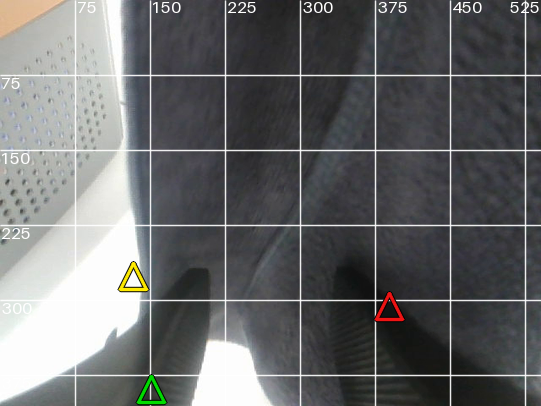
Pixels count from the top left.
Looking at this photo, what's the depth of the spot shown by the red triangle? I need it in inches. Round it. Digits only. 4
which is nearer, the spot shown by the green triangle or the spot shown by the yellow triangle spot shown by the green triangle
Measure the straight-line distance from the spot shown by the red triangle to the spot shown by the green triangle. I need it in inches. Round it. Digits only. 2
